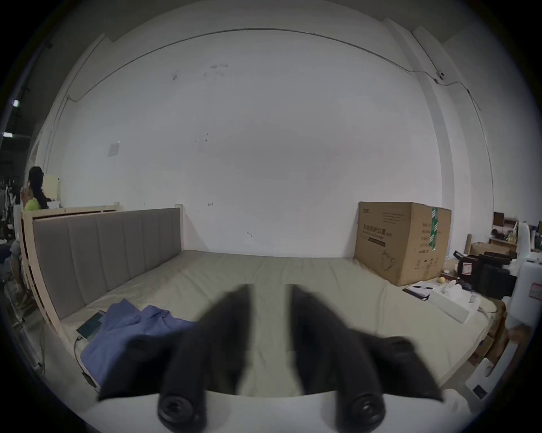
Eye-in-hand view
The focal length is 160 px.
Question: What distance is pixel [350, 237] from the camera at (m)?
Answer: ~1.29 m

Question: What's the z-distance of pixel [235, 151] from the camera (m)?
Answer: ~1.21 m

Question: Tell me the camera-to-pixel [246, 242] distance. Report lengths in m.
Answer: ~1.27 m

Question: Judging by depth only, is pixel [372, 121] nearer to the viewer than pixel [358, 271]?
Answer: No

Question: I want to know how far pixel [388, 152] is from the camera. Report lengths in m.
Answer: ~1.21 m

